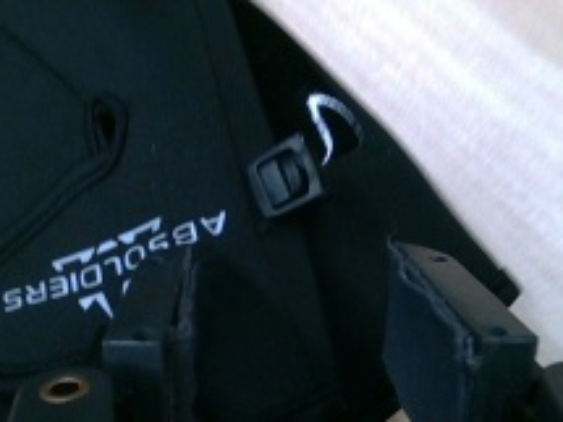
what is distance of the point at <43, 242> to the camera
A. 12 centimetres
B. 53 centimetres
C. 25 centimetres
D. 111 centimetres
-> A. 12 centimetres
Give me the range from the camera to the point at <252, 391>.
A. 10 centimetres
B. 20 centimetres
-> A. 10 centimetres
Compare the point at <197, 166> with the point at <90, 415>: which one is closer to the camera?
A. the point at <90, 415>
B. the point at <197, 166>
-> A. the point at <90, 415>
